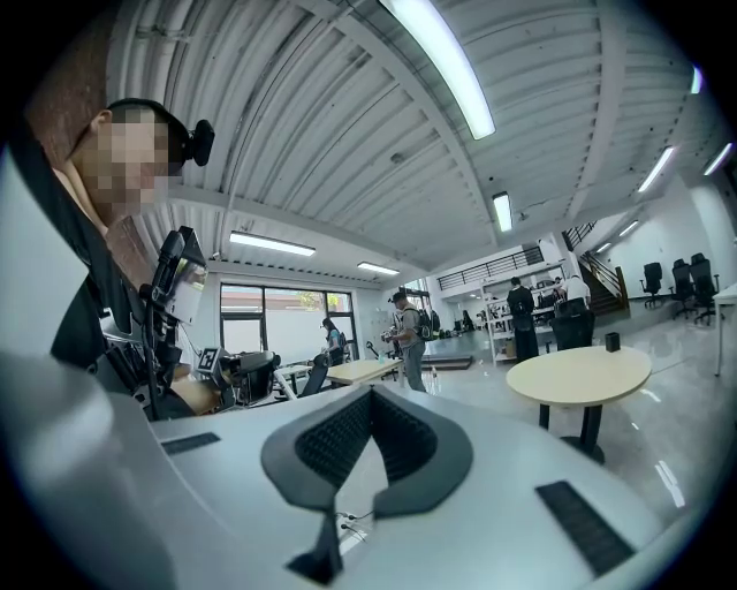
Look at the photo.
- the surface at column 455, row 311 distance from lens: 7.17 metres
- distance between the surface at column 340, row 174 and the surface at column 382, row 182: 0.51 metres
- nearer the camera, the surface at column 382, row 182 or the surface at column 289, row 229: the surface at column 382, row 182
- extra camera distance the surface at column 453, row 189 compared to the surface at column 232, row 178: 0.72 metres
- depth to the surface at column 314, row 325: 4.40 metres
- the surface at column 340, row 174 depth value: 1.62 metres
